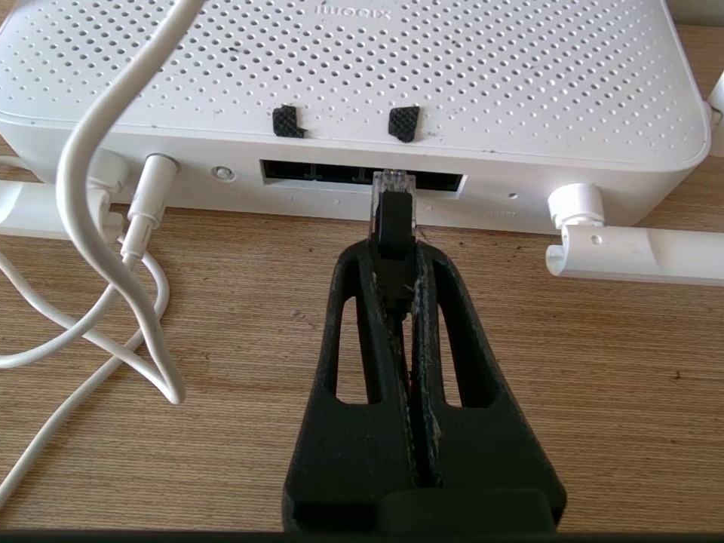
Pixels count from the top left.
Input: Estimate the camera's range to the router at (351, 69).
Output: 6.0 inches
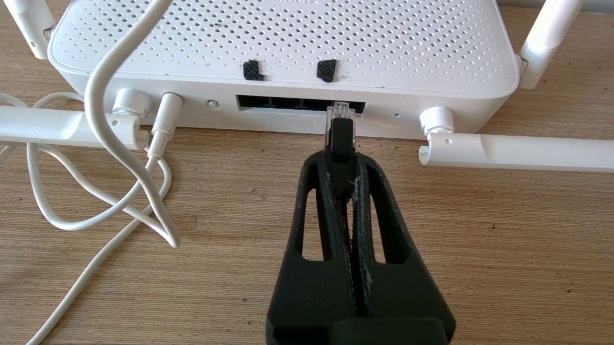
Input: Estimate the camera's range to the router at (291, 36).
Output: 6.3 inches
